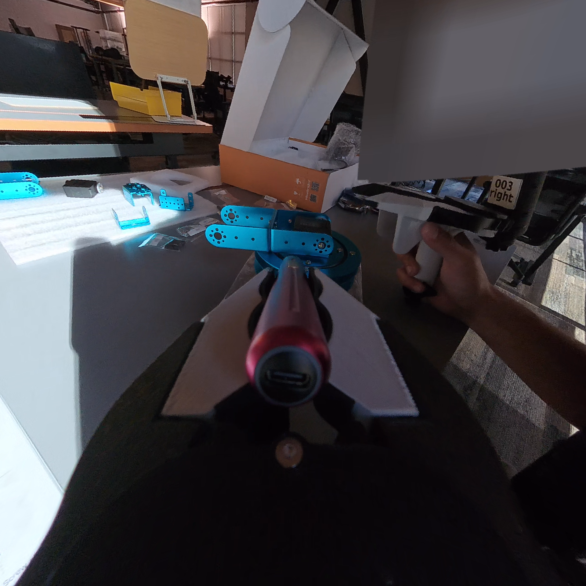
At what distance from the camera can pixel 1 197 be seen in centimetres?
40.0

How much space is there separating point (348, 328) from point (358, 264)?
0.19 metres

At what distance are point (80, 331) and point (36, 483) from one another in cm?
12.8

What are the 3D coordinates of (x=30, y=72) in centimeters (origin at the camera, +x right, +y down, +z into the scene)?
(-139.8, -117.1, 130.7)

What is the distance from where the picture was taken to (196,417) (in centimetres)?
6.2

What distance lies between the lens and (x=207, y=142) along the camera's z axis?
372.1cm

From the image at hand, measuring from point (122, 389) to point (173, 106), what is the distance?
1.56 meters

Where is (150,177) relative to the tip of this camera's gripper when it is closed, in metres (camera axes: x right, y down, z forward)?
(-0.311, -0.237, 0.384)

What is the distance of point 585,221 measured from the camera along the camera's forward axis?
3.81m

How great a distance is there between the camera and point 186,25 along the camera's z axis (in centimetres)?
100.2

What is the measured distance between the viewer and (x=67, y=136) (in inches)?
39.81

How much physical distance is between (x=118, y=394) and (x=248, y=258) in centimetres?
23.6

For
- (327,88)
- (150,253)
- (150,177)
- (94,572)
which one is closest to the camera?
(94,572)

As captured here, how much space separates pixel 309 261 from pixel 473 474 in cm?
21.5

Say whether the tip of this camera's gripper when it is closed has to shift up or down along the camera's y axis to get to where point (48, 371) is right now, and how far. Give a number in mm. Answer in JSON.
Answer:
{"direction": "down", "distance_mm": 80}

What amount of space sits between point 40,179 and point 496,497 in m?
0.75

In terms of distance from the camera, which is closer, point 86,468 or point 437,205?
point 86,468

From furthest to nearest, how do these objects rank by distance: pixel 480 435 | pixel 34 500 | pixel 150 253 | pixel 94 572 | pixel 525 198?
pixel 150 253 → pixel 525 198 → pixel 34 500 → pixel 480 435 → pixel 94 572

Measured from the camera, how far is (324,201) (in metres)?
0.53

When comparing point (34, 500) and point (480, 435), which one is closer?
point (480, 435)

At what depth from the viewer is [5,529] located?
136 mm

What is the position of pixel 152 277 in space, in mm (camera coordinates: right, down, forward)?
(-179, -20, 313)

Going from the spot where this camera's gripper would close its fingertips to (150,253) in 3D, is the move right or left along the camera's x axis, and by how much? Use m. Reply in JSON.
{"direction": "left", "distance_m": 0.204}

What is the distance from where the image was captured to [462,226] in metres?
0.24

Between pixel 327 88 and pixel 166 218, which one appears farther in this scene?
pixel 327 88

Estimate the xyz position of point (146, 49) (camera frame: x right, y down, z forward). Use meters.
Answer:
(-0.580, -0.962, 0.973)

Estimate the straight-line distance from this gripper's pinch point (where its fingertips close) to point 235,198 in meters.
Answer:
0.47
